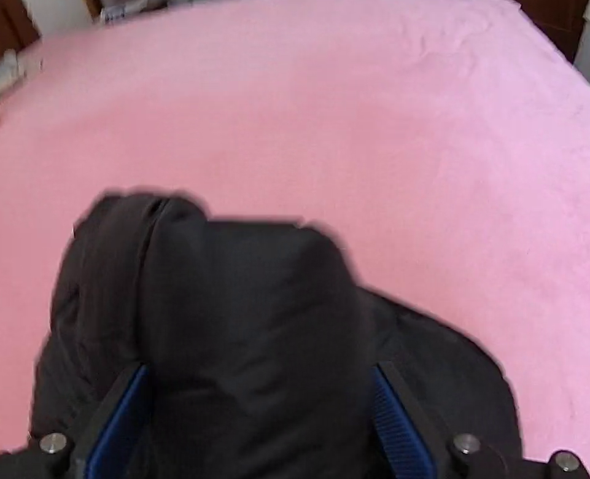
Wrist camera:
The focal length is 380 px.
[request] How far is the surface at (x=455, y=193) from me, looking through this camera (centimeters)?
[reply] 39.4 cm
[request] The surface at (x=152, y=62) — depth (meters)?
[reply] 0.829 m
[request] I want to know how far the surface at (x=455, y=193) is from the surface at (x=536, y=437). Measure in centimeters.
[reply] 26.6 cm
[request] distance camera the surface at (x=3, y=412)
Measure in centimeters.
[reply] 27.9 cm
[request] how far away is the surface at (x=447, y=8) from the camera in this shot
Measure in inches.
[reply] 34.2 in
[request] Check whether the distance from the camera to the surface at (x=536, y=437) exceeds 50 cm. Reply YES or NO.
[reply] NO
